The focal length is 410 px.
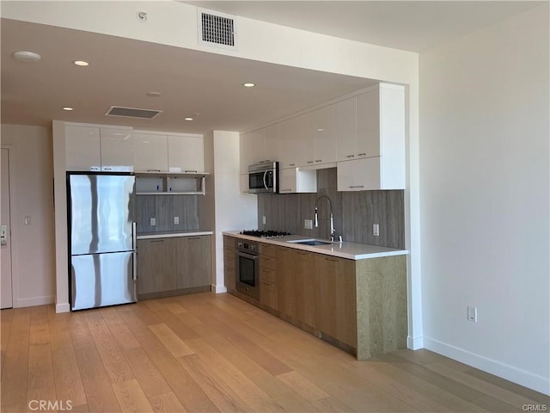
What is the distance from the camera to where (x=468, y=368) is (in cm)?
323

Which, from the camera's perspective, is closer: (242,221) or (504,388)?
(504,388)

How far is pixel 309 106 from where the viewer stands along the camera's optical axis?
14.3 feet

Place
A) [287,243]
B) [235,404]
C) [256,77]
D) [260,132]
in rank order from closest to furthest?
[235,404], [256,77], [287,243], [260,132]

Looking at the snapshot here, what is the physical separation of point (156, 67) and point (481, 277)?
2.95m

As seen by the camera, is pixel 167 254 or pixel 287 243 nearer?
pixel 287 243

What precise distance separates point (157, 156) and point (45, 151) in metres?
1.45

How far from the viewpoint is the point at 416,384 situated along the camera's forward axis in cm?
298

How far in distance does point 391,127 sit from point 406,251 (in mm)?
1111

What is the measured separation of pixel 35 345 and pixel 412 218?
375cm

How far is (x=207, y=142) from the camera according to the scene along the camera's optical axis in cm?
616

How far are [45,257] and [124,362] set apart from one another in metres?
2.82

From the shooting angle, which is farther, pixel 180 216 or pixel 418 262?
pixel 180 216

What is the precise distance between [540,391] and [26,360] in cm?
405

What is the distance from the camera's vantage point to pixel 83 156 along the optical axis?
5.24 meters

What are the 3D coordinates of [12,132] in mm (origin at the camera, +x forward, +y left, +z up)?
(5273, 3408, 965)

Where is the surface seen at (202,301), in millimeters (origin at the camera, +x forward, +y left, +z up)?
(5500, 983, -1286)

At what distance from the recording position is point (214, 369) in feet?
10.9

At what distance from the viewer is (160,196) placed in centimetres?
620

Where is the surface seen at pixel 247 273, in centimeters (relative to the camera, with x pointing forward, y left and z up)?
(530, 36, -87)

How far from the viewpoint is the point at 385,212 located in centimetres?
390

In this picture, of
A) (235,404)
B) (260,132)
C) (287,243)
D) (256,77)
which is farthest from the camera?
(260,132)

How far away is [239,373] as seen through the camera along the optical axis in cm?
322
